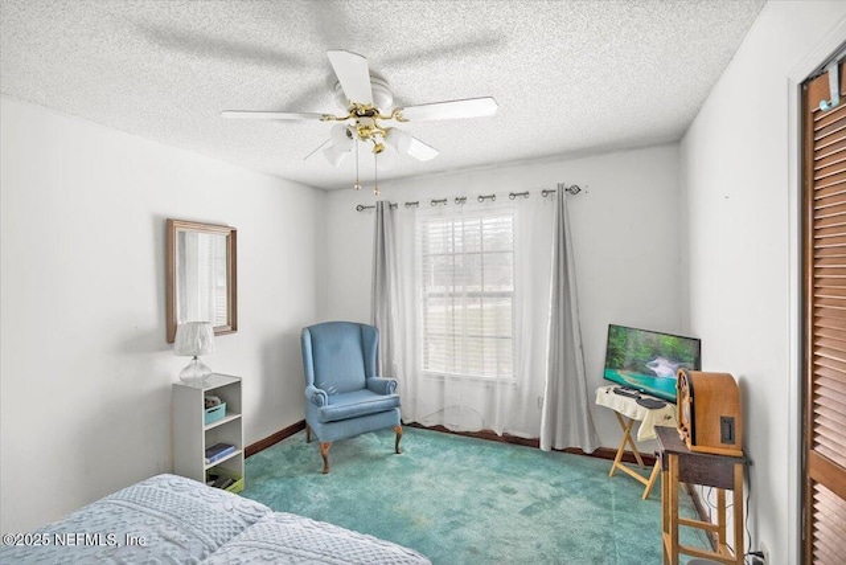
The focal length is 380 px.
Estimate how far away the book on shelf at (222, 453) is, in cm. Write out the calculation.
Edges: (205, 461), (235, 446)
True size ≈ 23.7 cm
Apparent size = sqrt((235 - 205)^2 + (461 - 446)^2) = 34 px
Distance = focal length * true size / apparent size = 380 * 23.7 / 34 = 264.9 cm
